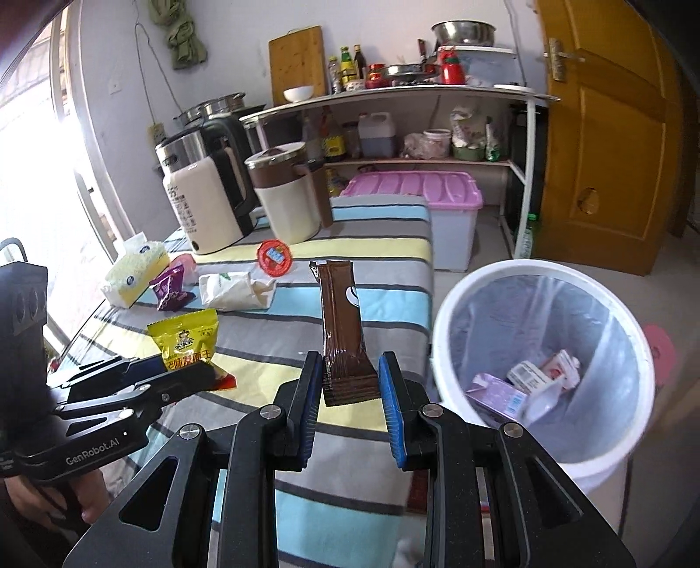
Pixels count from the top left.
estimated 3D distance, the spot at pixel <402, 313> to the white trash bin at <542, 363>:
0.218 meters
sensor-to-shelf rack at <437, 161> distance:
1.003 meters
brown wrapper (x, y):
<342, 323>
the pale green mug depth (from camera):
Not in the image
